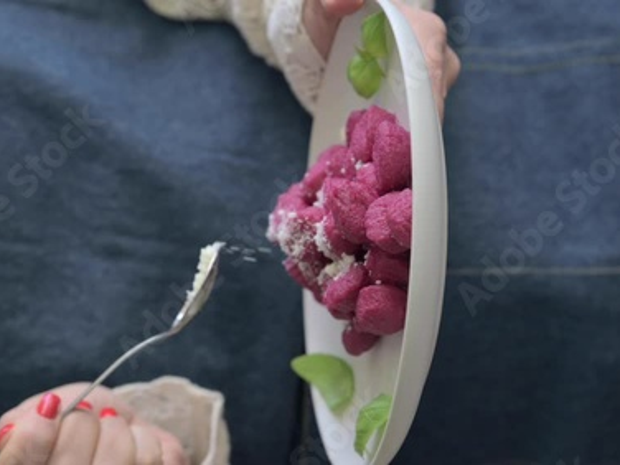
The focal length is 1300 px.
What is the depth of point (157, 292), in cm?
78.8
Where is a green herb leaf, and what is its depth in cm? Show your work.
Pixel: (327, 378)
Endpoints: (302, 355), (350, 399)
Span in pixels = sqrt((350 - 302)^2 + (399 - 355)^2) = 65 px
Physical span ≈ 3.5 cm
Depth = focal length * physical span / span in pixels = 1300 * 3.5 / 65 = 70.0 cm
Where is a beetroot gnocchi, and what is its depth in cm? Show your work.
Pixel: (353, 228)
Endpoints: (350, 353), (360, 112)
Span in pixels = sqrt((360 - 350)^2 + (353 - 112)^2) = 241 px
Physical span ≈ 11.3 cm
Depth = focal length * physical span / span in pixels = 1300 * 11.3 / 241 = 61.0 cm
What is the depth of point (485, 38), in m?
0.80
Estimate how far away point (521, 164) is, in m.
0.77
